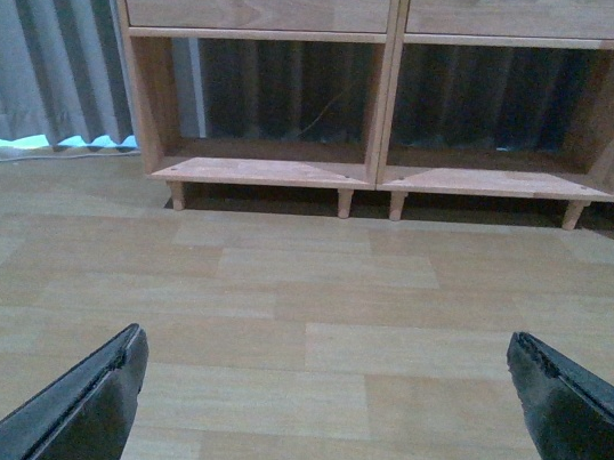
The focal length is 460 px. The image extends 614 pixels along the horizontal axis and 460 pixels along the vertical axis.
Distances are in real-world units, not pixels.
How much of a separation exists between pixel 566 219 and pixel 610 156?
182 millimetres

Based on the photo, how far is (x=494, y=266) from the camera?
1071mm

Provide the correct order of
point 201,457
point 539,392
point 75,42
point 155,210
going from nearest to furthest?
1. point 539,392
2. point 201,457
3. point 155,210
4. point 75,42

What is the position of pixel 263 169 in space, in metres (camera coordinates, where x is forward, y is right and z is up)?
(1.252, -0.121, 0.165)

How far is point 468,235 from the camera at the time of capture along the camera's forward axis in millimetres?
1189

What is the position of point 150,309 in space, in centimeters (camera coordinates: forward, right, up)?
(87.8, -31.0, -15.8)

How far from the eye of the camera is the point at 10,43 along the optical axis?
4.600 ft

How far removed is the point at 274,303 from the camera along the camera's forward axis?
0.915 m

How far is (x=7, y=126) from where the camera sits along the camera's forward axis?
1.531 m

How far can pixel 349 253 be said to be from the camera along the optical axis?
42.96 inches

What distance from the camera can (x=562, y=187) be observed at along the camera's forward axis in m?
1.212

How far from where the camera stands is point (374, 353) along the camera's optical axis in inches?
31.91

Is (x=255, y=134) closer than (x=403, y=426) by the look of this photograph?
No

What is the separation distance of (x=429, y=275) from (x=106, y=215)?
33.13 inches

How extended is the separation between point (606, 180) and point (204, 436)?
3.766 feet

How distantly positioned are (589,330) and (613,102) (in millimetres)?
632

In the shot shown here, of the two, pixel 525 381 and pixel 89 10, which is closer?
pixel 525 381
